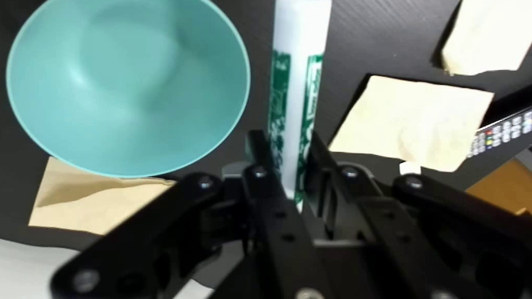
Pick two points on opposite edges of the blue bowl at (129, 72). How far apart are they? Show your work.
Actual size ≈ 16.9 cm
Edge pixels: (25, 23), (233, 127)
Size in pixels = sqrt((233 - 25)^2 + (127 - 23)^2) = 233 px
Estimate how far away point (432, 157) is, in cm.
49.0
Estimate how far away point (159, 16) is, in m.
0.314
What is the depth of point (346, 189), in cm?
11.7
